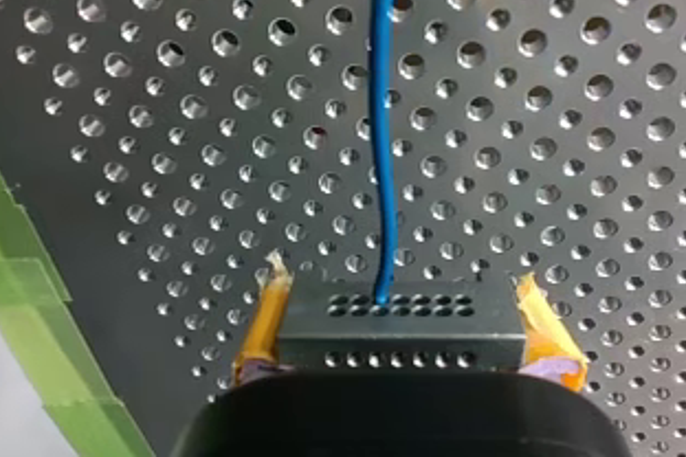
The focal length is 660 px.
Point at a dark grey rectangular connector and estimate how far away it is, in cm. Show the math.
Location: (447, 326)
Endpoints: (284, 322), (522, 325)
Span in pixels = √((522 - 284)² + (325 - 322)²) = 238 px
Physical span ≈ 4.0 cm
Depth = focal length × physical span / span in pixels = 660 × 4.0 / 238 = 11.1 cm
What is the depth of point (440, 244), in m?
0.267
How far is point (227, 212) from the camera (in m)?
0.264
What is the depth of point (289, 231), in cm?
26.9
